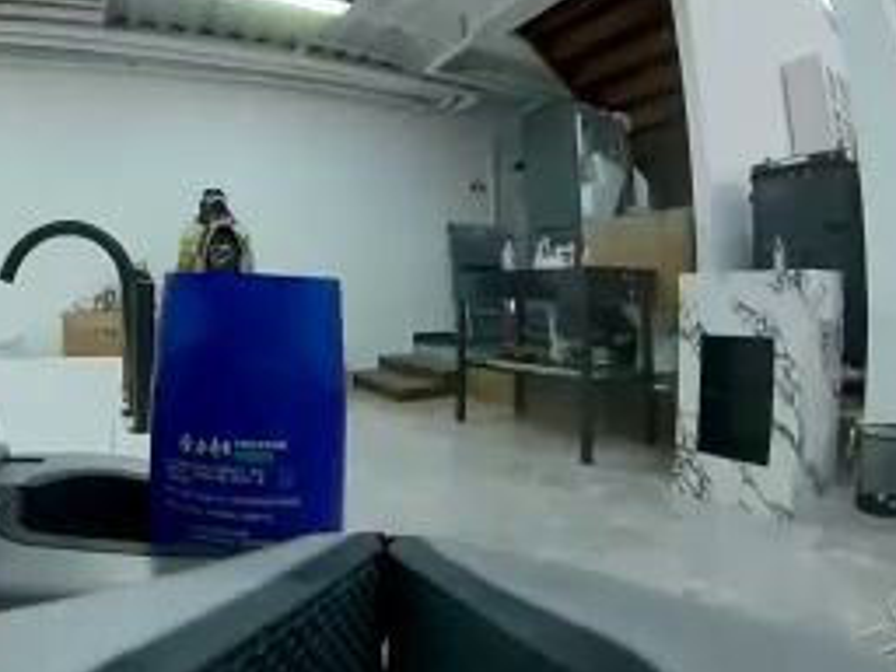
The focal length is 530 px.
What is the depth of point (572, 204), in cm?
304.6
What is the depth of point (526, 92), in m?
4.413
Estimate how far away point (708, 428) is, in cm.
160.3
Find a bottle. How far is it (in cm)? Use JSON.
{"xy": [250, 407], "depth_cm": 13.1}
